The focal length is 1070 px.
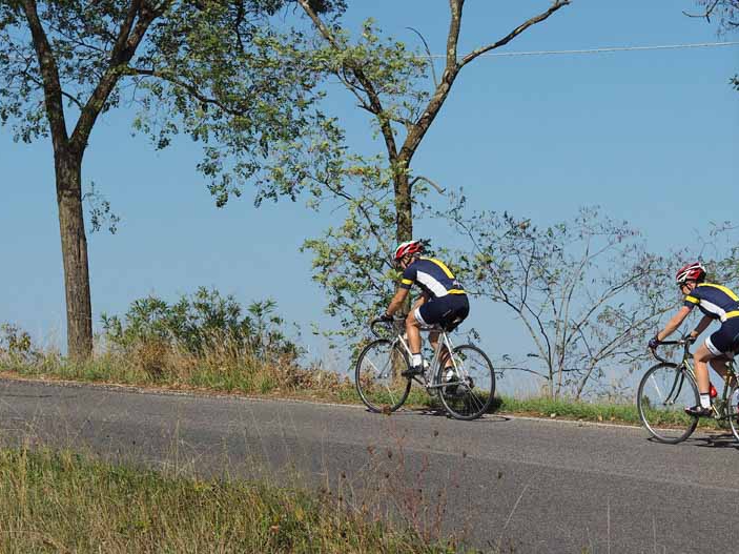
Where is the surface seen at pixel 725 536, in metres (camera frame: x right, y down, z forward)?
(2.55, 1.85, 7.62)

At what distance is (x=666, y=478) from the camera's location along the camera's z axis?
9.68 m

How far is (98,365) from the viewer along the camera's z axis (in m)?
18.8

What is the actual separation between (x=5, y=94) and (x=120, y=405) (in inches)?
467

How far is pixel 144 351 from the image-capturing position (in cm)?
1845

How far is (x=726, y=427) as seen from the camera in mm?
12794

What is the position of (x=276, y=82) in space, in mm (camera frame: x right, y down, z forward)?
(-1841, -3870, 21274)

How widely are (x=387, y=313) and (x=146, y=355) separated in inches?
240

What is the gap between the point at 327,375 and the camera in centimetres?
1678

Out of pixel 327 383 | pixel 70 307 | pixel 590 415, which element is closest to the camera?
pixel 590 415

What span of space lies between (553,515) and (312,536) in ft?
6.80

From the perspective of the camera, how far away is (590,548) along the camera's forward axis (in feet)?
23.4

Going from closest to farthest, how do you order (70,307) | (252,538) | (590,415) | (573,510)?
(252,538)
(573,510)
(590,415)
(70,307)

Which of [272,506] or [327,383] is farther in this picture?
[327,383]

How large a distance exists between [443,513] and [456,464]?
2.19 meters

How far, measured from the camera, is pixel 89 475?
28.6 feet

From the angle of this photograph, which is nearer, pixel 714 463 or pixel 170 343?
pixel 714 463

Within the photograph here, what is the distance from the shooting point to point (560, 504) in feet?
27.7

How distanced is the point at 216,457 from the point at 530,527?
3.55 meters

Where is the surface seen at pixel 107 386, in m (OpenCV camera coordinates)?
(-4.26, 1.78, 17.41)

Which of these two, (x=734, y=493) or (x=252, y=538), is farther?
(x=734, y=493)

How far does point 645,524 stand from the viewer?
7889mm

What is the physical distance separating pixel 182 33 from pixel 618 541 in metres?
18.3
